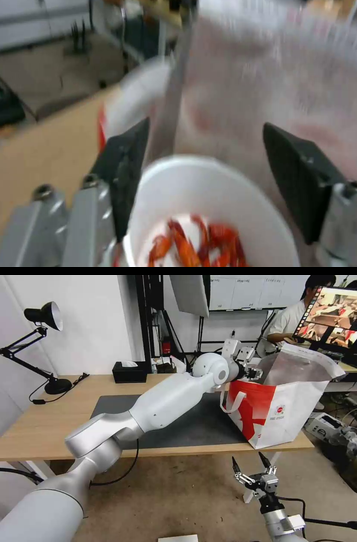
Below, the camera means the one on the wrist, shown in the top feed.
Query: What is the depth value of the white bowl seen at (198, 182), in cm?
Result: 32.0 centimeters.
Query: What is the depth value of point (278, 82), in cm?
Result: 27.9 centimeters.
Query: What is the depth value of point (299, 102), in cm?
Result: 26.9 centimeters.
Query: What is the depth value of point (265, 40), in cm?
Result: 26.9 centimeters.
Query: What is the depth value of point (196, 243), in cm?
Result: 31.6 centimeters.
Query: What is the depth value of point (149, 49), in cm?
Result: 161.5 centimeters.
